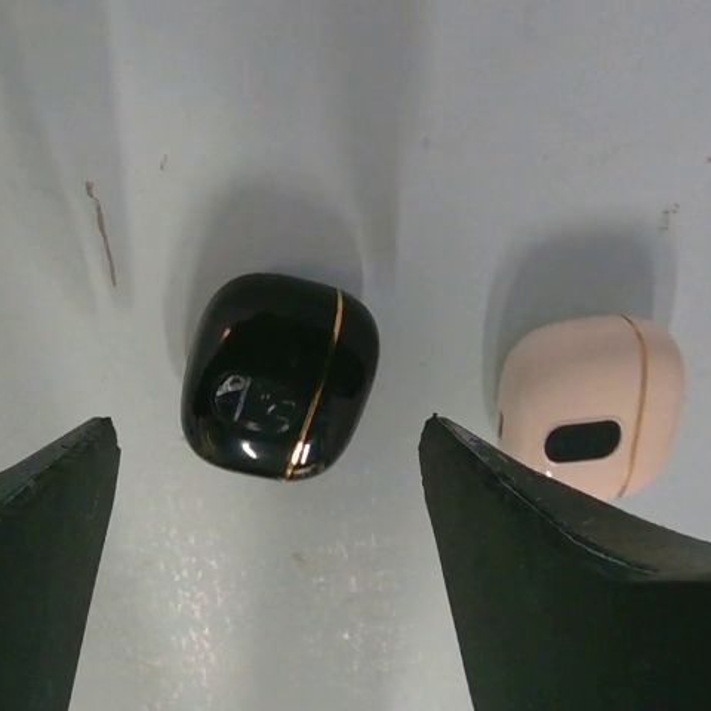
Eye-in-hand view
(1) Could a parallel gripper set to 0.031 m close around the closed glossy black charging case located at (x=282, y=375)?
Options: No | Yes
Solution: No
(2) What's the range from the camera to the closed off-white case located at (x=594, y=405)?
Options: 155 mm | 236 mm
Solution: 155 mm
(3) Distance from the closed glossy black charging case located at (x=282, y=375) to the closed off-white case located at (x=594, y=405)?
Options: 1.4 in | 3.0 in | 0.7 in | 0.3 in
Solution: 3.0 in
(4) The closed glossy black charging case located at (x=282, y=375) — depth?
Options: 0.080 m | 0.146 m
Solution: 0.146 m
